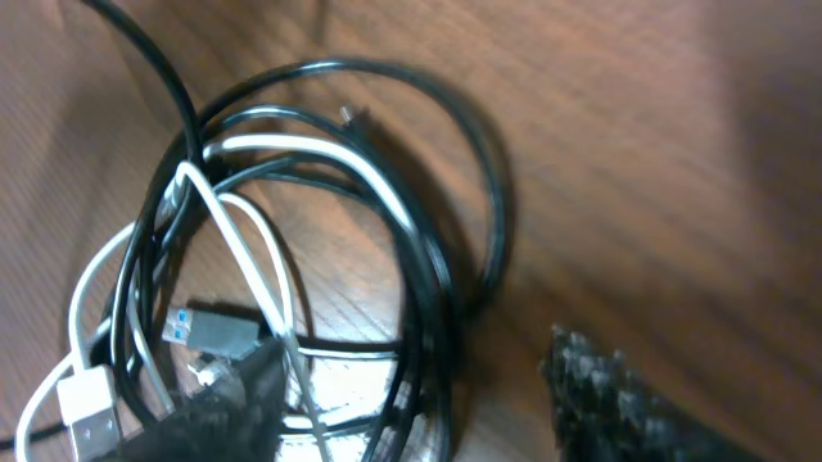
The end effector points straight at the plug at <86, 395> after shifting 10.9 centimeters to the left and 3.9 centimeters down.
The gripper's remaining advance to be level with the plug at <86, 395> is 3.2 centimeters.
